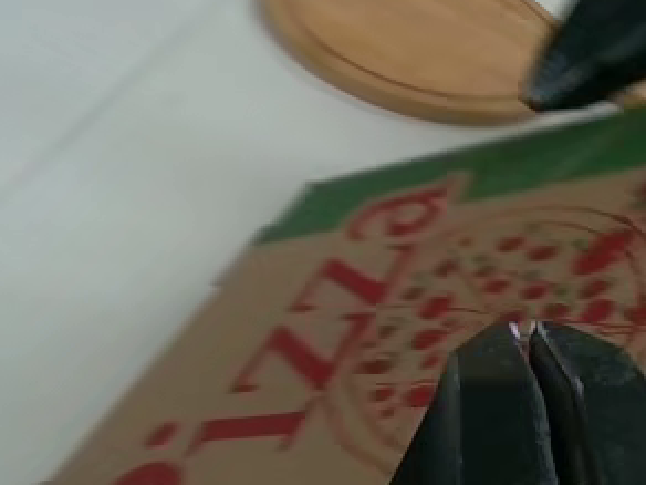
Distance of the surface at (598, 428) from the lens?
I'd say 6.9 centimetres.

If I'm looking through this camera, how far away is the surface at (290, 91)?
Close to 45.2 centimetres.

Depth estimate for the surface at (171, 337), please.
Roughly 31.3 centimetres from the viewpoint.

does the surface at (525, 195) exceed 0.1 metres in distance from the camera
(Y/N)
Y.

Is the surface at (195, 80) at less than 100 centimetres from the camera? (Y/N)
Y.

